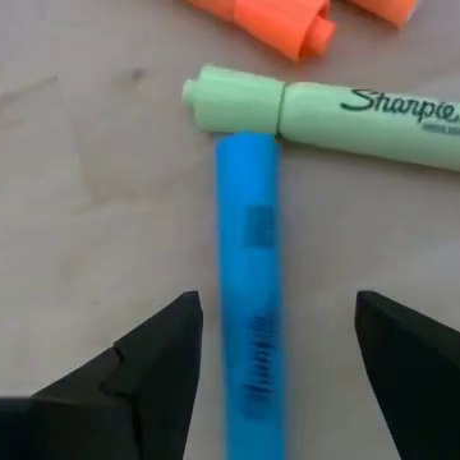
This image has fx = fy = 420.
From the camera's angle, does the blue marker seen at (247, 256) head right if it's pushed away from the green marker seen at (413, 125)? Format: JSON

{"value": "no"}

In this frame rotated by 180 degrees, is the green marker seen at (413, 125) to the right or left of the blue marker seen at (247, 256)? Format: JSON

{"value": "left"}

